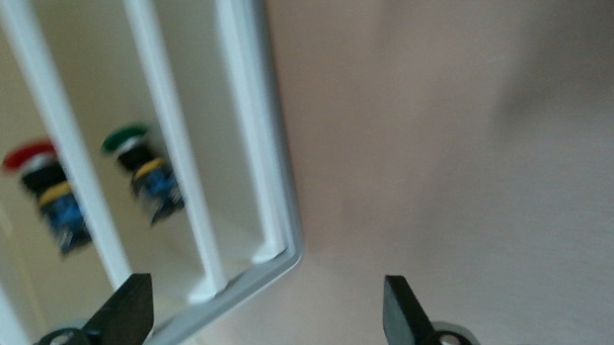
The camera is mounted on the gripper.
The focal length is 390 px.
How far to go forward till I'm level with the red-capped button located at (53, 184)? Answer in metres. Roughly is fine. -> Roughly 0.11 metres ahead of the tips.
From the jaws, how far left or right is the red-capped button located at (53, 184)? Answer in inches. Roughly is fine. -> Should be 6 inches to the left.
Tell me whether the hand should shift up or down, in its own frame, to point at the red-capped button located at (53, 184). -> It's up.
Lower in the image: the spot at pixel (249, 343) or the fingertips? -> The spot at pixel (249, 343) is lower in the image.
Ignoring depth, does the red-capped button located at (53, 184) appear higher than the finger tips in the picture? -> Yes.
